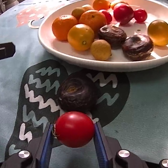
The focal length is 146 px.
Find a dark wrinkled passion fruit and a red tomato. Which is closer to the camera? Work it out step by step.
Dark wrinkled passion fruit: at (77, 94), depth ~ 14.4 cm
Red tomato: at (74, 129), depth ~ 10.6 cm
Depths: 10.6 < 14.4
Answer: red tomato
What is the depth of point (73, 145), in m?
0.109
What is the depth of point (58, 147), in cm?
13.5
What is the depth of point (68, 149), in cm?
13.2
